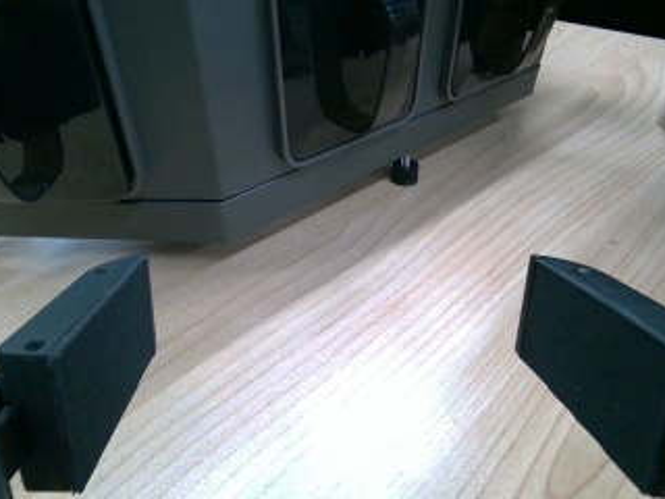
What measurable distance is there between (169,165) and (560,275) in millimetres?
128

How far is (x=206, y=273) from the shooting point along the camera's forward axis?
0.188 metres

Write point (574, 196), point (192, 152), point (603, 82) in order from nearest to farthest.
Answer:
point (192, 152) < point (574, 196) < point (603, 82)

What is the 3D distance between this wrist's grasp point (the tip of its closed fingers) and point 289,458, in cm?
5.6

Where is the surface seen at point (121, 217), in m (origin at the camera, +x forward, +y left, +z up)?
(0.171, 0.083, 0.013)

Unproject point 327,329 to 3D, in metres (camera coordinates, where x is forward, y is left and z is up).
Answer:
(0.167, 0.002, -0.029)

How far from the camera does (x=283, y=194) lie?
0.186 meters

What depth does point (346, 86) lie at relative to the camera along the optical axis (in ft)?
0.550

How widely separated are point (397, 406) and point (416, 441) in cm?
1.2

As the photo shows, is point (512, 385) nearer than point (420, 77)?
Yes

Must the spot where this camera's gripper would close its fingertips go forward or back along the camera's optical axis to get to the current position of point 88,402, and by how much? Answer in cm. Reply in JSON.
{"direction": "back", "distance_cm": 4.5}

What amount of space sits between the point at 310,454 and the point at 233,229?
0.087m

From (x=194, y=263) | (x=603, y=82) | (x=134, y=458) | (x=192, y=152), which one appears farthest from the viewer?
(x=603, y=82)

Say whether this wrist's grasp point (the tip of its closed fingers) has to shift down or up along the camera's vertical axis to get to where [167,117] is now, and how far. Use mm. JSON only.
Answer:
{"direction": "up", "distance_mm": 52}

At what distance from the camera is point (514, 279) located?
193 mm

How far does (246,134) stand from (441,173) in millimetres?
135

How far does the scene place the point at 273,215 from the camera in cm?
18.8

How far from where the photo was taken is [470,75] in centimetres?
24.2

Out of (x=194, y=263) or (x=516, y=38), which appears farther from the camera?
(x=516, y=38)

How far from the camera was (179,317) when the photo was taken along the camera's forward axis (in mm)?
168

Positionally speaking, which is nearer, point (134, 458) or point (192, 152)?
point (134, 458)

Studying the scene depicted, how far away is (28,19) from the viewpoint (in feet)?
0.390

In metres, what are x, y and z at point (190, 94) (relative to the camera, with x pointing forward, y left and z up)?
(0.142, 0.046, 0.050)

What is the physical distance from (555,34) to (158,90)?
1.606 feet

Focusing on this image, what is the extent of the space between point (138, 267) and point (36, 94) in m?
0.082

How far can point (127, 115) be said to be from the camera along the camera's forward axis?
0.473 ft

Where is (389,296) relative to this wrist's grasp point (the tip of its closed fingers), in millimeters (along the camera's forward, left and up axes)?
(68, -22, -11)
